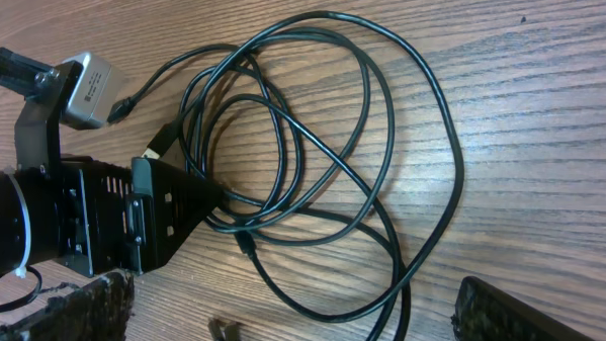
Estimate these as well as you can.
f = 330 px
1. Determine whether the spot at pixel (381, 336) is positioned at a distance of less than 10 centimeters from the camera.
No.
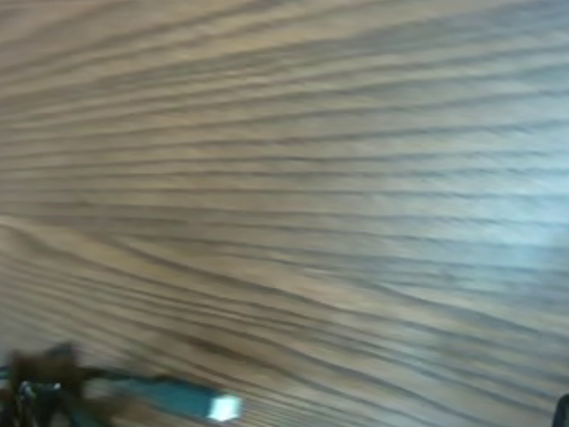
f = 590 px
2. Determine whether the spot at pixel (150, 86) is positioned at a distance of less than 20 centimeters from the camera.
No.
